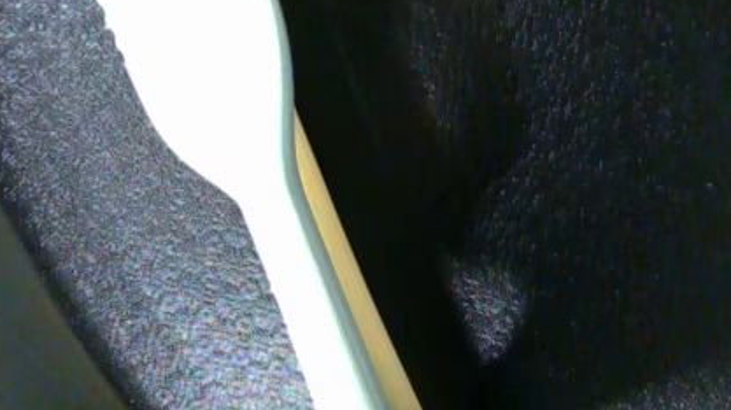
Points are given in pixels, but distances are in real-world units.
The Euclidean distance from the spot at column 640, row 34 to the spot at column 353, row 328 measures 2.1 in.
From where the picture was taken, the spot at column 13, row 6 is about 3.4 in away.
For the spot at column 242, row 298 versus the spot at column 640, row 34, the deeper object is the spot at column 242, row 298.
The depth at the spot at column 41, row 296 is 3.9 in.
